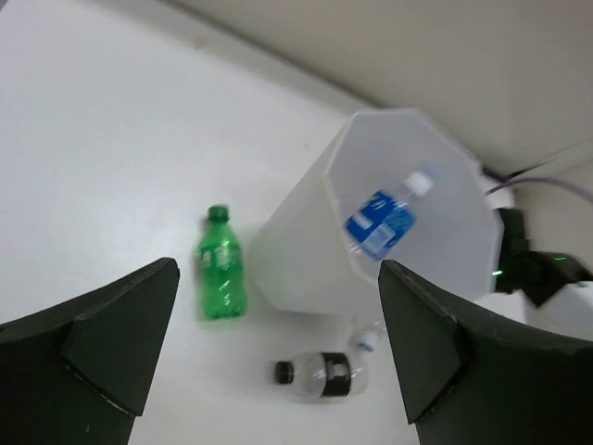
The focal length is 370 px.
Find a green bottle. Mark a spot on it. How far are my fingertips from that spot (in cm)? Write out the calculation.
Where the fingertips would meet: at (276, 267), depth ~ 14.9 cm
Green bottle: at (219, 250), depth ~ 49.1 cm
Ahead = object depth - fingertip depth = 49.1 - 14.9 = 34.2 cm
Right of the fingertips ~ -8.9 cm
Down from the fingertips ~ 1.7 cm
Straight-line distance = sqrt(ahead**2 + right**2 + down**2) = sqrt(34.2**2 + (-8.9)**2 + 1.7**2) = 35.4 cm
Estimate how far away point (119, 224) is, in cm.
50.0
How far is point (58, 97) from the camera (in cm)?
51.1
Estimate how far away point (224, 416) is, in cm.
48.3
